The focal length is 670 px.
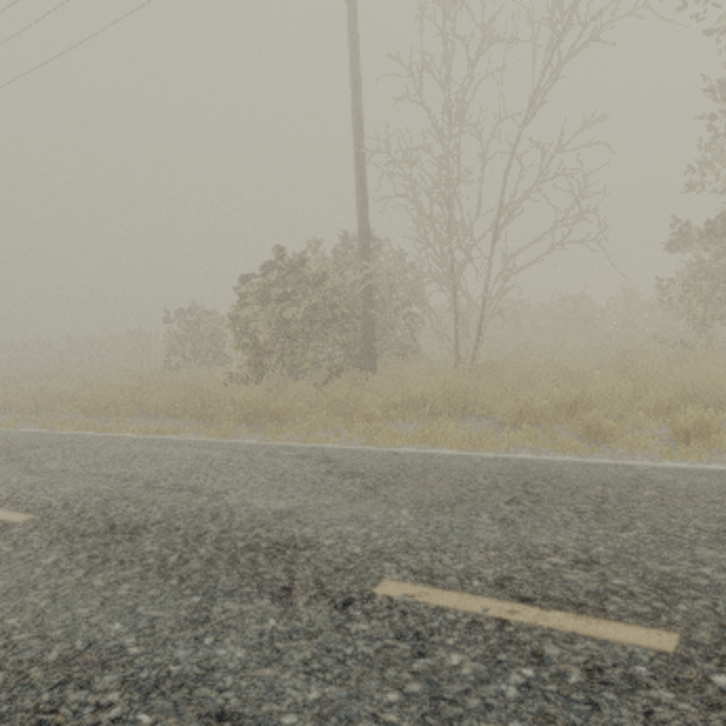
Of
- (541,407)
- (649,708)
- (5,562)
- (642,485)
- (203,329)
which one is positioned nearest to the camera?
(649,708)

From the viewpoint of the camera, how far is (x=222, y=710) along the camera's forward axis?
2.68 metres

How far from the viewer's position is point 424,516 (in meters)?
4.96

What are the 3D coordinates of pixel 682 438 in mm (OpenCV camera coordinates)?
(3519, 860, 7638)

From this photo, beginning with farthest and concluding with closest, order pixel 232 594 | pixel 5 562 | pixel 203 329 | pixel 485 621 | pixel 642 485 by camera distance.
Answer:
pixel 203 329
pixel 642 485
pixel 5 562
pixel 232 594
pixel 485 621

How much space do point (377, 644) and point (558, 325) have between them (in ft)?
68.9

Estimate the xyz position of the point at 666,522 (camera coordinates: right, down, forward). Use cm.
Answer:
(199, 107, 452)

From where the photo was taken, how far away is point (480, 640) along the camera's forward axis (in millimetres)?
3088

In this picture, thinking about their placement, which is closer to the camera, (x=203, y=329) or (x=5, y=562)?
(x=5, y=562)

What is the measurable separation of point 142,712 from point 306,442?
239 inches

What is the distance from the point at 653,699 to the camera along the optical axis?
2.58 metres

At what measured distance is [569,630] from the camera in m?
3.13

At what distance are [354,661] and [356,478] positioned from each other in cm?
334

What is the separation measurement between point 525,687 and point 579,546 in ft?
5.34

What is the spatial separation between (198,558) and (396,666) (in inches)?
74.9

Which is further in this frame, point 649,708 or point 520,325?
point 520,325

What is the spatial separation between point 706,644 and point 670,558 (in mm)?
1012

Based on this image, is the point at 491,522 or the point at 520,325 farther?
the point at 520,325

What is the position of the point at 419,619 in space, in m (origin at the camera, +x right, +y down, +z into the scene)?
(0.28, 1.29, 3.33)

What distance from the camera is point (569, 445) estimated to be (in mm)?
7830

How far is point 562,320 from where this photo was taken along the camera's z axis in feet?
72.7

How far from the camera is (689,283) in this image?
47.3ft
